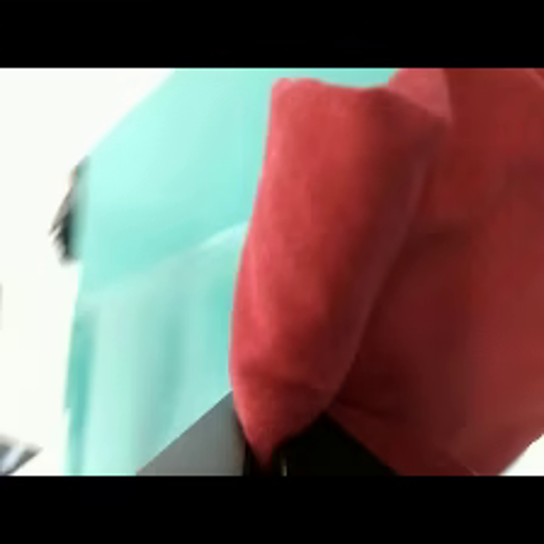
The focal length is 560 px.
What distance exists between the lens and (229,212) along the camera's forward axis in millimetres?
712
